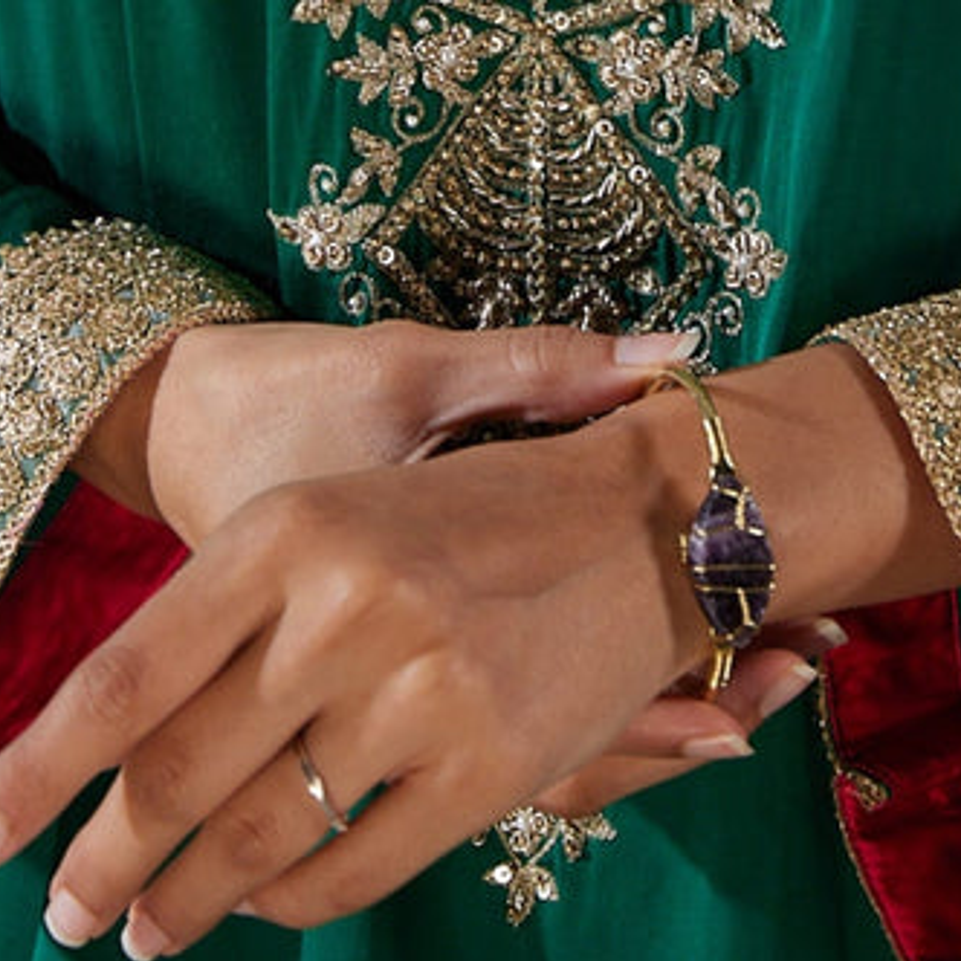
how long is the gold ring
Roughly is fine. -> Approx. 2 centimetres
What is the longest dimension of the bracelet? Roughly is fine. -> Approx. 6 centimetres
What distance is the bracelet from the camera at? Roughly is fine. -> Approx. 49 centimetres
